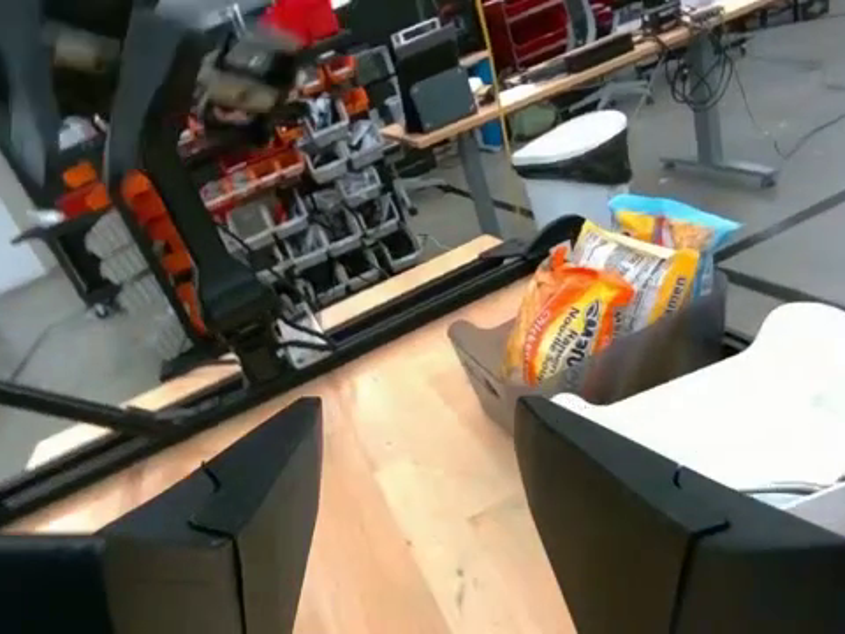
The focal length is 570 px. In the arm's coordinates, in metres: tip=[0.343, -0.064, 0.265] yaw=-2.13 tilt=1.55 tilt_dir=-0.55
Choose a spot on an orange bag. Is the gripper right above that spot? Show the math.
Orange bag: at (606, 302)
Spot straight below the gripper: below the image
Offset right in the image ≈ 0.129 m
Offset up in the image ≈ 0.299 m
Image right, in the arm's axes = (cos(yaw), sin(yaw)) = (cos(-2.13), sin(-2.13)) = (-0.531, -0.848)
Image up, in the arm's axes = (-sin(yaw), cos(yaw)) = (0.848, -0.531)
Move = offset right × image right + offset up × image up = 0.129 × (-0.531, -0.848) + 0.299 × (0.848, -0.531) = (0.185, -0.268) m
Goal = tip + move = (0.343, -0.064) + (0.185, -0.268) = (0.528, -0.332) m
Length of the move = √(0.185² + (-0.268)²) = 0.326 m
Lined up (within 0.02 m)? 0.326 ≥ 0.02, so no
